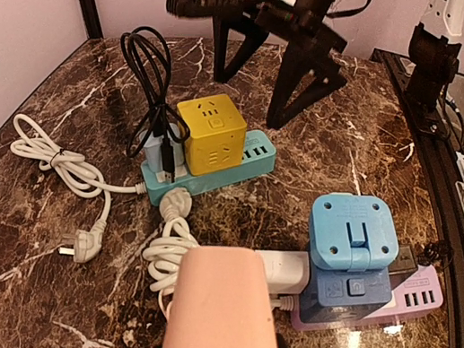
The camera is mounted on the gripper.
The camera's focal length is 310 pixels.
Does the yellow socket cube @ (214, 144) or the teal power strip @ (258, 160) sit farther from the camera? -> The teal power strip
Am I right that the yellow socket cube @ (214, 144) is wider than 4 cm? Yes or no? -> Yes
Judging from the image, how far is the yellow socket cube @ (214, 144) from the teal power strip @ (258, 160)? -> Around 73 mm
